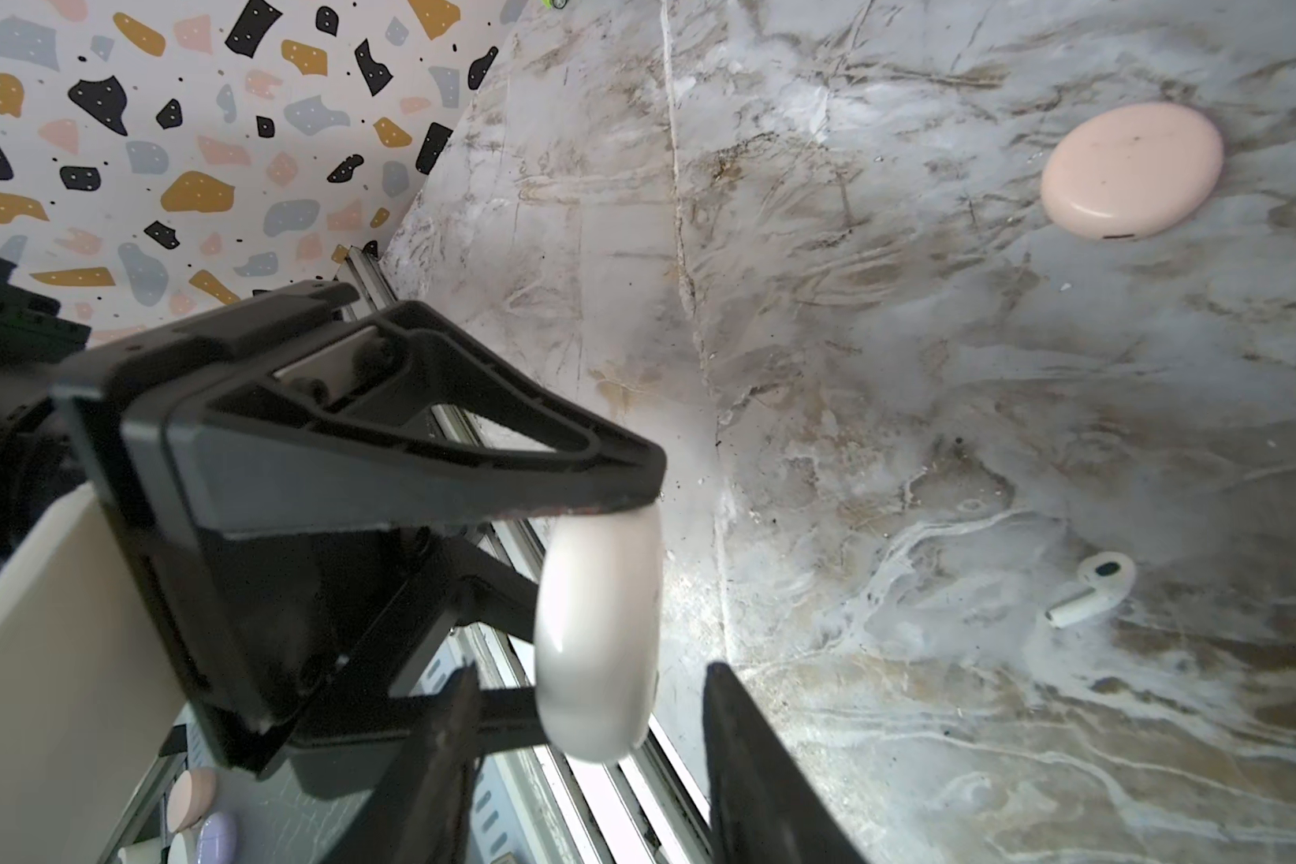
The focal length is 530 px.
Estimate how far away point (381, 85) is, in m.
0.56
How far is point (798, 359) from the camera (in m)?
0.28
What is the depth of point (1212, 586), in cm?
17.5
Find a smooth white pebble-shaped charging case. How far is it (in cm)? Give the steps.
Pixel: (598, 626)
Edge pixels: (590, 761), (603, 515)
Size in the image = √((603 − 590)² + (761 − 515)²) = 246 px
Physical size ≈ 4.2 cm
Distance = focal length × physical size / size in the image = 530 × 4.2 / 246 = 9.0 cm
